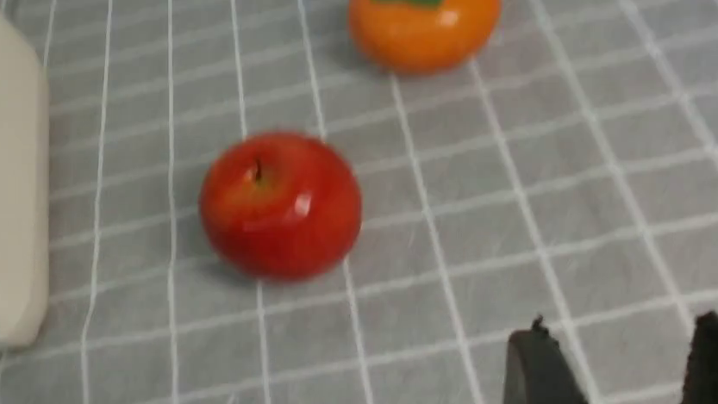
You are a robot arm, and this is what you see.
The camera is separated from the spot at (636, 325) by fourteen inches.
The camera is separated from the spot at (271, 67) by twenty inches.
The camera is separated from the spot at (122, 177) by nineteen inches.
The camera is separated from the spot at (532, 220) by sixteen inches.
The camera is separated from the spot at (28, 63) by nineteen inches.
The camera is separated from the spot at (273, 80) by twenty inches.
